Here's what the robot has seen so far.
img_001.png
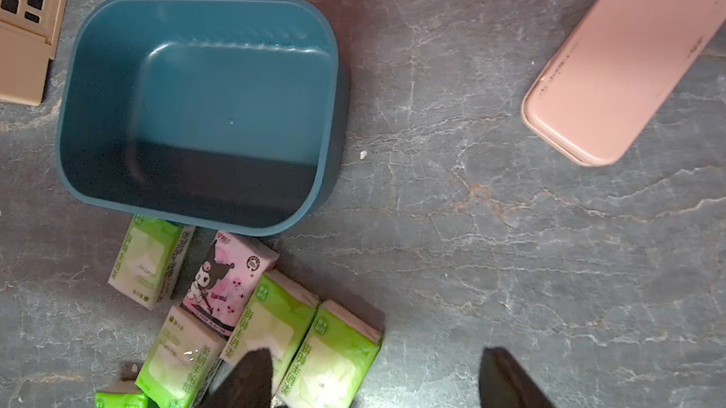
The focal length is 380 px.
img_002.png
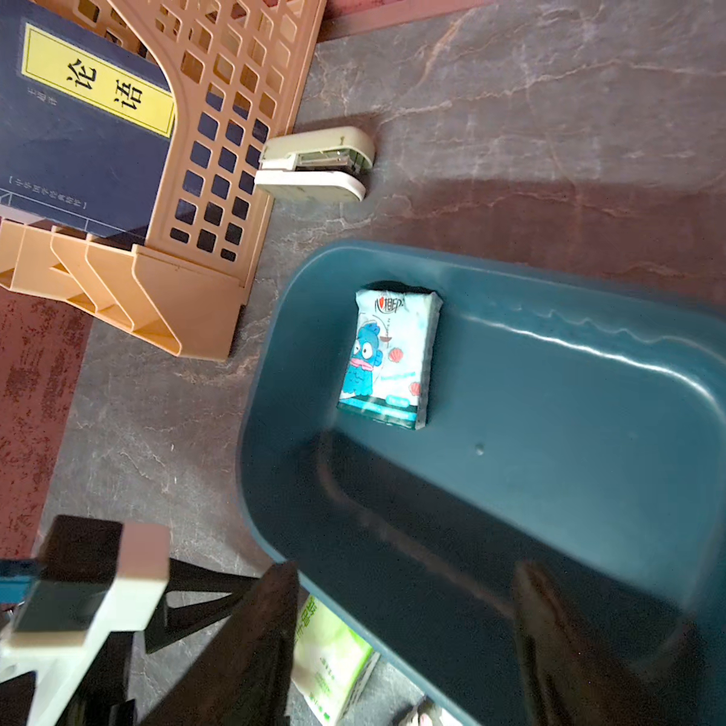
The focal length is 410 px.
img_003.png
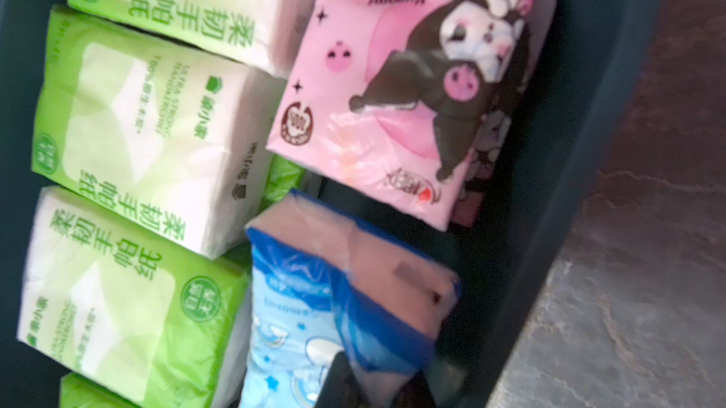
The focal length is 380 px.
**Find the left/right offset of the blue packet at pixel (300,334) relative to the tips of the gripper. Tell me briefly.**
Estimate: 1.8 cm to the left.

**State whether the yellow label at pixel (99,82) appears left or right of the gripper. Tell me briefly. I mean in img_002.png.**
I'm going with left.

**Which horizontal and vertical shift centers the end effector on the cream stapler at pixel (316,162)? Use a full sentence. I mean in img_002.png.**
Move 6.4 cm to the left and 7.2 cm up to align with the cream stapler at pixel (316,162).

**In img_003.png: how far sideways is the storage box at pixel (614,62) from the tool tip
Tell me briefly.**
Estimate: 4.6 cm to the right.

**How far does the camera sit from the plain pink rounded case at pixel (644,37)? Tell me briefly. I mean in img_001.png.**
About 24.8 cm.

